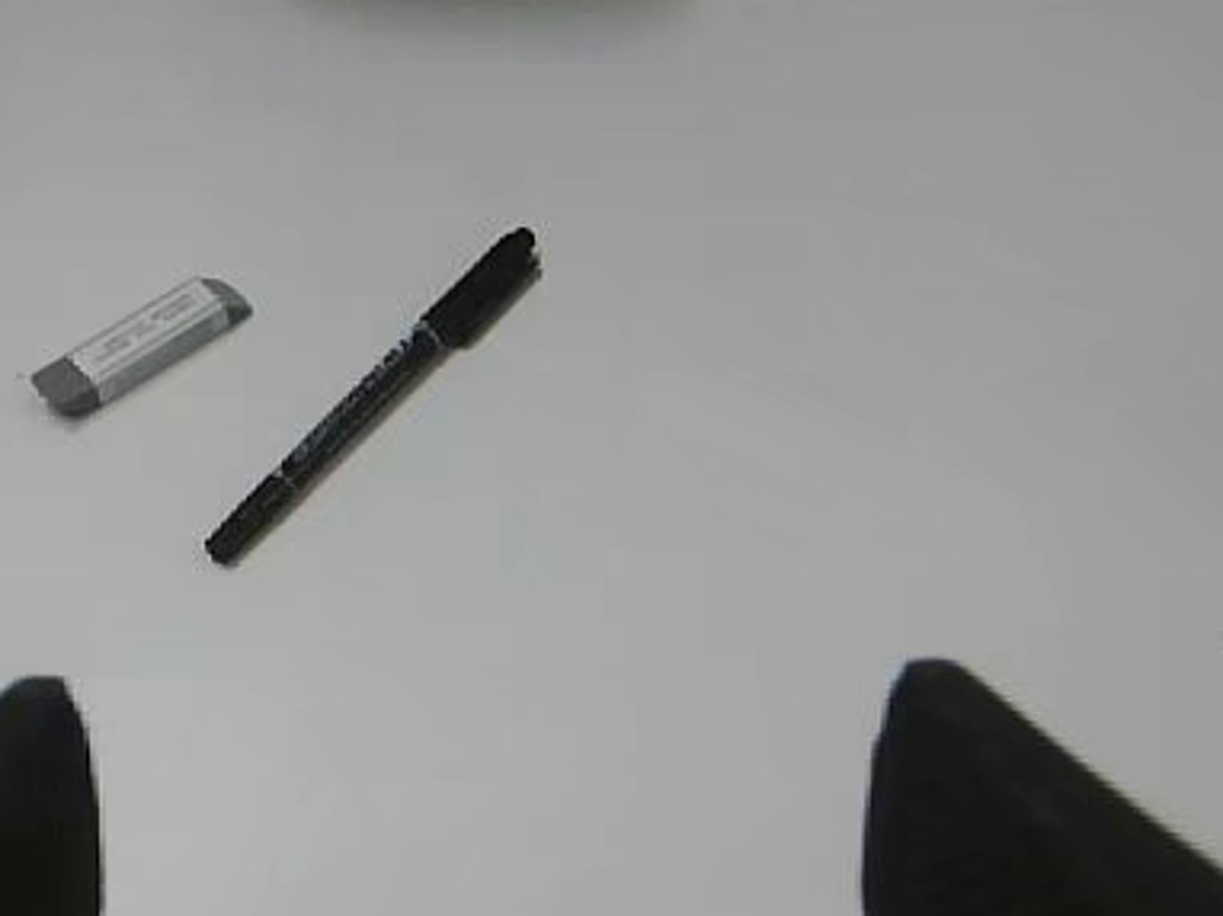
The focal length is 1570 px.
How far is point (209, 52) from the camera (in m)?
0.523
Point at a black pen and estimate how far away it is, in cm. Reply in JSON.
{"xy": [475, 302], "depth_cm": 45.1}
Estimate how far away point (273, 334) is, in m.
0.455
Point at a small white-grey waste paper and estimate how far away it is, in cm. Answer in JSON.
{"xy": [196, 309], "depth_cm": 44.8}
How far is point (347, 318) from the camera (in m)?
0.458
